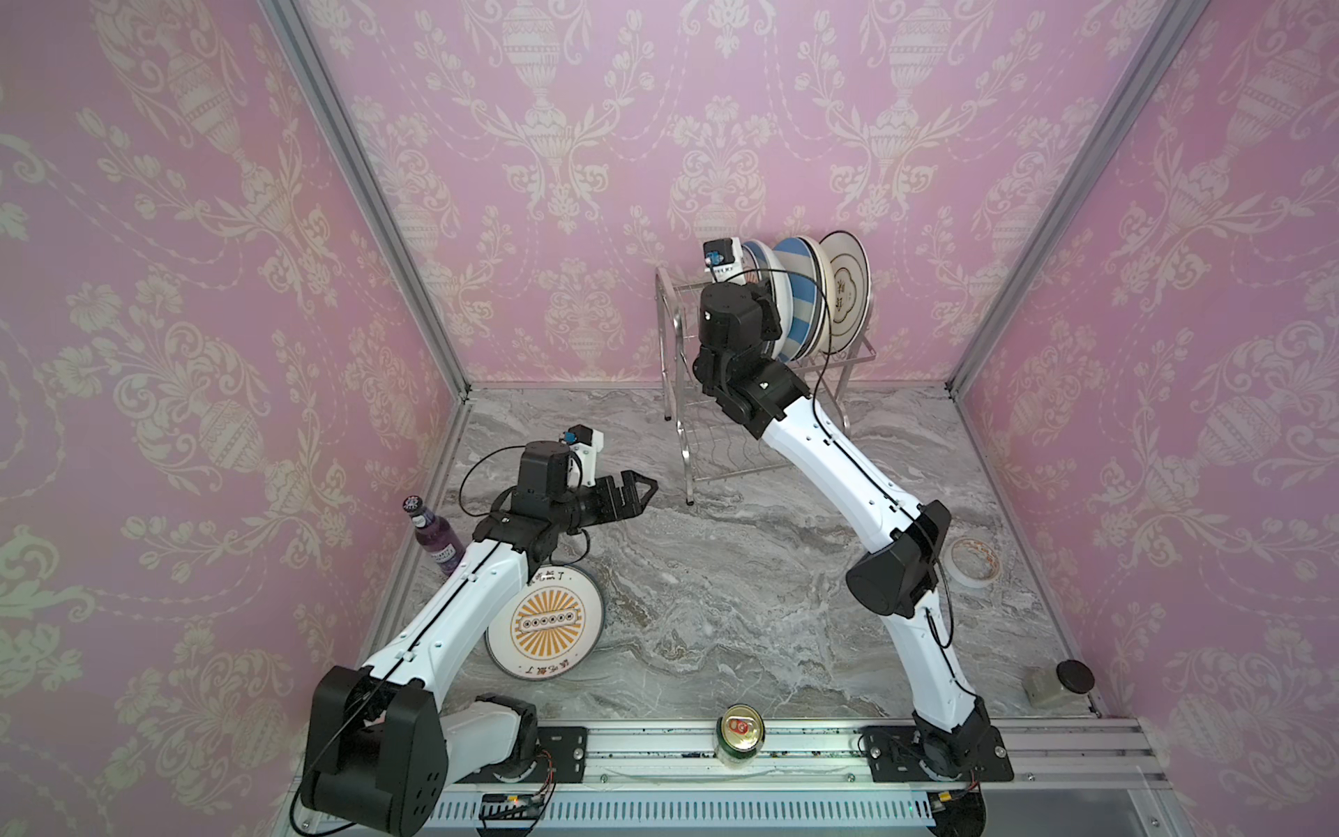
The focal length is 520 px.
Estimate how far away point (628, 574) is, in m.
0.940
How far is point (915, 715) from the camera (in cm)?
68.0
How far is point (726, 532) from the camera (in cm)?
99.0
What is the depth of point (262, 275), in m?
0.697
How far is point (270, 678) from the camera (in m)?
0.706
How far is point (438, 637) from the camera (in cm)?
46.6
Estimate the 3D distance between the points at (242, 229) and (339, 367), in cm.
23.6
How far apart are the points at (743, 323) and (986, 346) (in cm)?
85.6
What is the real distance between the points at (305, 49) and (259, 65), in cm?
7.4
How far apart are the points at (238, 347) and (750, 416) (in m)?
0.644
